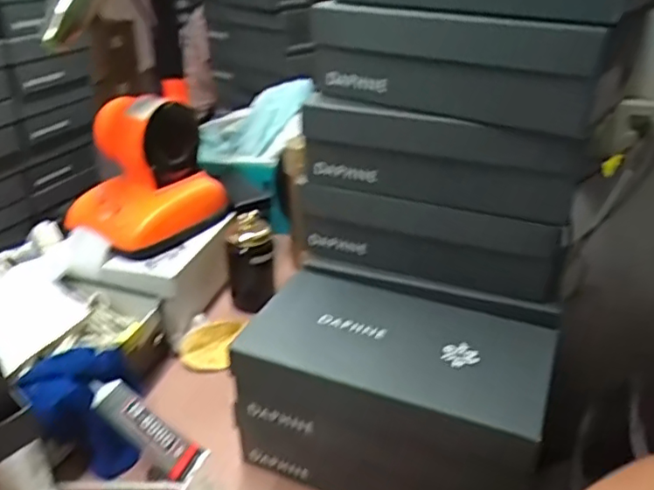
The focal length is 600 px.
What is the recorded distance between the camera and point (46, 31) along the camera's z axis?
747 mm

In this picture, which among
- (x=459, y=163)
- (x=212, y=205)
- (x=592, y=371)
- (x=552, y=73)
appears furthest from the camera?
(x=592, y=371)

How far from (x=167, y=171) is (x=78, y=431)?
17.09 inches

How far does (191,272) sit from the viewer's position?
89.1 cm

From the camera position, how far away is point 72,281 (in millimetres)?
875

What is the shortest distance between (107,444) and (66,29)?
0.510 m

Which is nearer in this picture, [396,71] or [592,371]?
[396,71]

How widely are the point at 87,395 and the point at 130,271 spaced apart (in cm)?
22.8

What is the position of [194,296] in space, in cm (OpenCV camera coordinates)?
(-20.2, 7.8, 91.5)

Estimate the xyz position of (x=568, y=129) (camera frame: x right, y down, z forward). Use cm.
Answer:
(28.3, -13.5, 70.4)

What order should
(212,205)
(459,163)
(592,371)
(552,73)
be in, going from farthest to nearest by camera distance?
1. (592,371)
2. (212,205)
3. (459,163)
4. (552,73)

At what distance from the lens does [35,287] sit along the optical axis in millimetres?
848

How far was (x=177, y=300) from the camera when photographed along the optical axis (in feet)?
2.891

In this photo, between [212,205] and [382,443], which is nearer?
[382,443]

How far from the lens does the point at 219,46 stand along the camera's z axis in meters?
1.401

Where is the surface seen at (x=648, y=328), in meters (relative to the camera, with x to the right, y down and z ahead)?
(0.655, 0.170, 1.225)

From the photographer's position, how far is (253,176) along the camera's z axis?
3.763 feet

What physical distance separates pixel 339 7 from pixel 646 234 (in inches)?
29.02

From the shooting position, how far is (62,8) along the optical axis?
2.476 ft

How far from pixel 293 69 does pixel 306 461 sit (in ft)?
2.907

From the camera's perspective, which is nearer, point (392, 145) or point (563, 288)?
point (392, 145)

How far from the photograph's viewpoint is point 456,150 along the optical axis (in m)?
0.606

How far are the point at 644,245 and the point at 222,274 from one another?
745mm
